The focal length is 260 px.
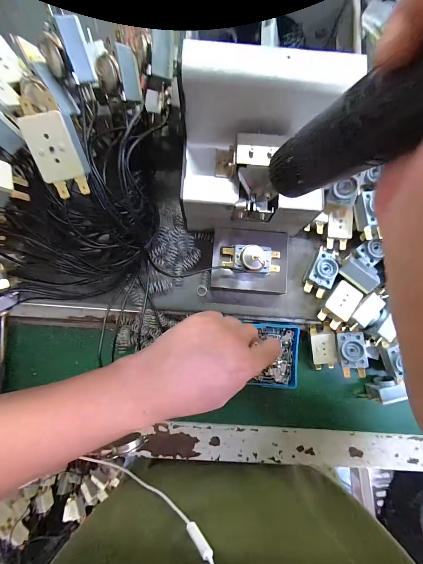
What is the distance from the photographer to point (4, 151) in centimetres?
18.2

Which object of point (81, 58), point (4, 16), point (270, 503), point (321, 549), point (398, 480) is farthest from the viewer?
point (398, 480)

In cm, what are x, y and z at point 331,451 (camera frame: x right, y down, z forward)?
(14.2, 20.0, 30.6)

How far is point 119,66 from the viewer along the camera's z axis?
202mm

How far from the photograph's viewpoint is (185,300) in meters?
0.291

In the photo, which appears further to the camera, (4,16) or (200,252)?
(4,16)

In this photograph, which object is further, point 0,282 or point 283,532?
point 283,532

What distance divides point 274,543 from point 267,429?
0.094 metres

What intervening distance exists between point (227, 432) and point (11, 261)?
11.31 inches

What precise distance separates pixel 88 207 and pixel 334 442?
1.236 feet

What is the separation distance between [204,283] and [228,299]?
33mm

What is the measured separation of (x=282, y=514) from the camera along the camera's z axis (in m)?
0.263

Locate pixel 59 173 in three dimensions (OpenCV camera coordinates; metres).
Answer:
(-0.105, -0.074, 0.177)

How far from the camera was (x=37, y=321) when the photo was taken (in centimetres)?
31.2

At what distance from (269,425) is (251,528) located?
0.096m

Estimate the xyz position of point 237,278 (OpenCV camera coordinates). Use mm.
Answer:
(28, -3, 274)

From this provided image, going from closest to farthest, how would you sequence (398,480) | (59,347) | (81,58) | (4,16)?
(81,58)
(59,347)
(4,16)
(398,480)

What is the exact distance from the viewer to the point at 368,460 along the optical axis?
1.000 ft

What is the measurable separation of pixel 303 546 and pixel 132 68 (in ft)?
1.439

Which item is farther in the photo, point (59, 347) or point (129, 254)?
point (59, 347)

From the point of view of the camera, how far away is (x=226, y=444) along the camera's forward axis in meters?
0.300

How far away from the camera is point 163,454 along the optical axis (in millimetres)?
299

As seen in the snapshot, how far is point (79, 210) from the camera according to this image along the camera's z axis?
0.239 metres
